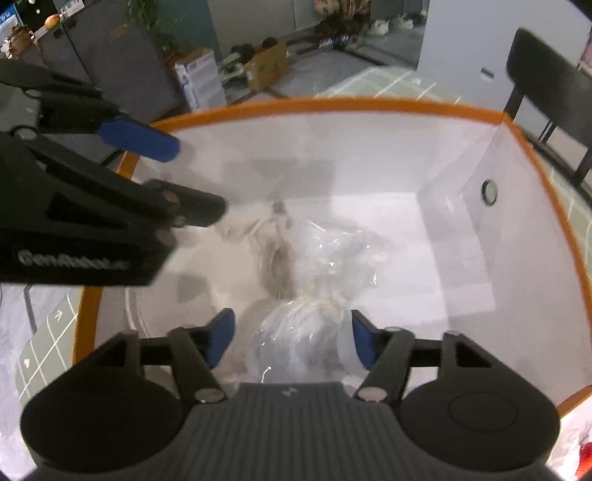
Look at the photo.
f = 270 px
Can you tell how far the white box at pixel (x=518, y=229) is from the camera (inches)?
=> about 6.4 inches
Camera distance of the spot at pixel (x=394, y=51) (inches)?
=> about 68.1 inches
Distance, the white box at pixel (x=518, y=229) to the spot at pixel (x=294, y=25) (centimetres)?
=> about 246.0 centimetres
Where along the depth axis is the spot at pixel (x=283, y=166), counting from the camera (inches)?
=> about 8.4 inches
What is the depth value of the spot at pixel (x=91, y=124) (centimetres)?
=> about 11.6 centimetres
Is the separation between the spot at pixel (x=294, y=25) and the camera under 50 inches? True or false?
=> false
